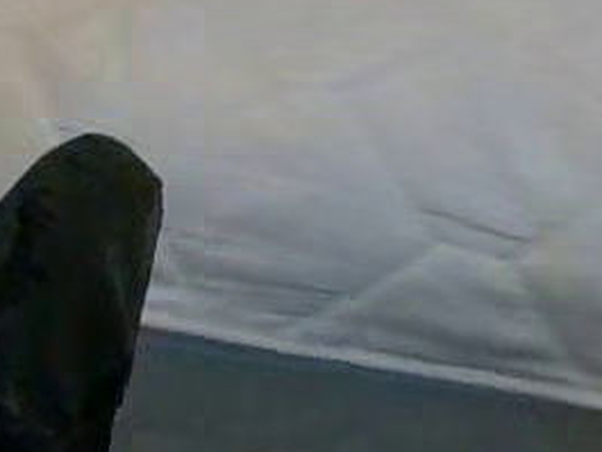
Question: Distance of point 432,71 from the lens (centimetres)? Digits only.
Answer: 41.5

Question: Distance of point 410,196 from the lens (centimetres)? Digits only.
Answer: 38.8

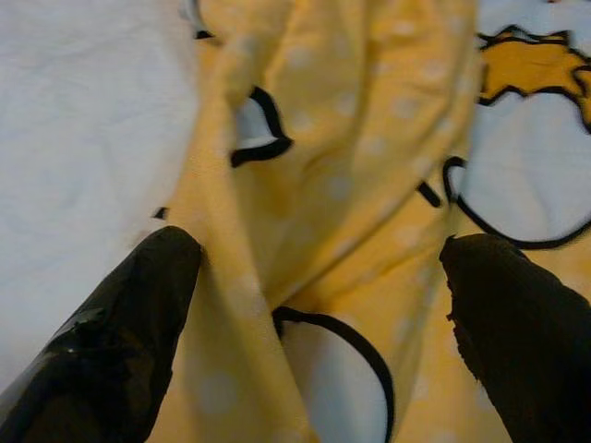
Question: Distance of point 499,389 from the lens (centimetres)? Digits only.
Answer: 7.5

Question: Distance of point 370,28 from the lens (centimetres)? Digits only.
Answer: 18.6

